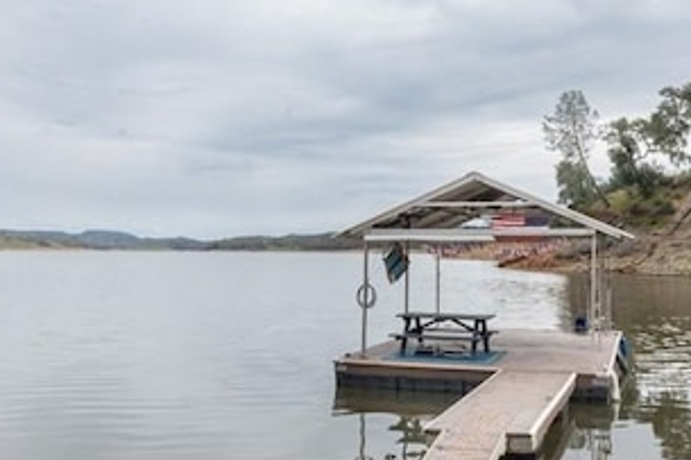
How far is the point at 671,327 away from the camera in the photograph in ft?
72.0

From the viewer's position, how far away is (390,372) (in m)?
14.0

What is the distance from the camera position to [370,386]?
14235 mm

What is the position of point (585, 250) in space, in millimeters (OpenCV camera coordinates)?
(19623, 1686, 56565)

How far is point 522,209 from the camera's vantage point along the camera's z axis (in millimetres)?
14317

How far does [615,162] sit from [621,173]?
3.96ft

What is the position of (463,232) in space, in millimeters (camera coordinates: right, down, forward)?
(2413, 51, 14389)

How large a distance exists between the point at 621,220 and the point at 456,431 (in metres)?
54.3

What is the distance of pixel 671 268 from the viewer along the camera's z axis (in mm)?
44488

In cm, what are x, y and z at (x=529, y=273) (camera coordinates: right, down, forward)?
(1481, 347, 5641)

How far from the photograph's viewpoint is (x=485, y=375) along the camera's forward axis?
1333cm

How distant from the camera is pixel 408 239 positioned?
1487cm

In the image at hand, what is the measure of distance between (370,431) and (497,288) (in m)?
31.2

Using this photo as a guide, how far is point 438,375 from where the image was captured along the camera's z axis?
13.7 metres

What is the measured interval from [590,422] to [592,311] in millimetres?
5304

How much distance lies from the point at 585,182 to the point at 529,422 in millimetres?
59820

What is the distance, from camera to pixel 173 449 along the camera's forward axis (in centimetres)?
1091
